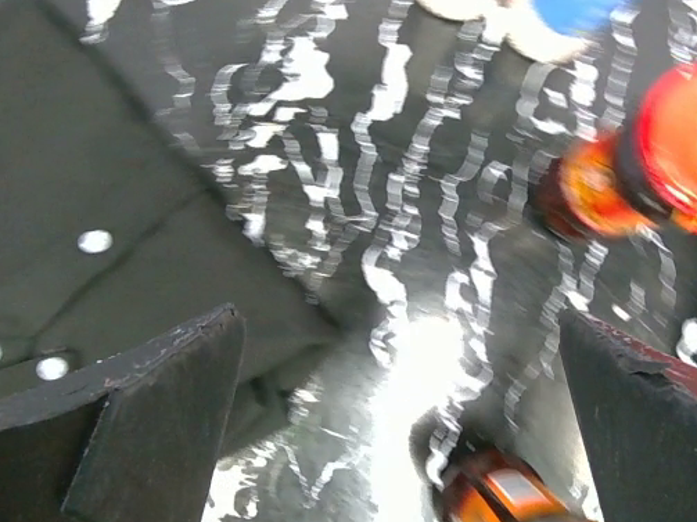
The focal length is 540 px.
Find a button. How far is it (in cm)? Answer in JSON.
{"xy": [94, 243], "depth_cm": 27.8}
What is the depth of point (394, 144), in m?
0.341
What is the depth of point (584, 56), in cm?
36.6
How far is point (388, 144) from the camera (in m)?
0.341
